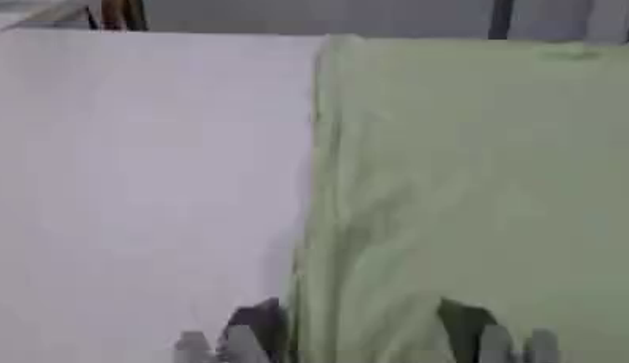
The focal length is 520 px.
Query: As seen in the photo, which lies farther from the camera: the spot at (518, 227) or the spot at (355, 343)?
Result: The spot at (518, 227).
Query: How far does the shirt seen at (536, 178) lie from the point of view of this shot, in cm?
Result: 31.6 cm.
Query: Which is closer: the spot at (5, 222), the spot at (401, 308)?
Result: The spot at (401, 308).
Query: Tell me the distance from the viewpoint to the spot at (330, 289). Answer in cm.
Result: 23.6 cm.
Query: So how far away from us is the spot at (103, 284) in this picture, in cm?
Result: 25.0 cm.
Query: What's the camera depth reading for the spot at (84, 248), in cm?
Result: 27.4 cm.
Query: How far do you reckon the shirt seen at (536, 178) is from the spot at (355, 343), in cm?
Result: 17.2 cm.
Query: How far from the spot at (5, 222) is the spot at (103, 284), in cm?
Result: 8.8 cm.
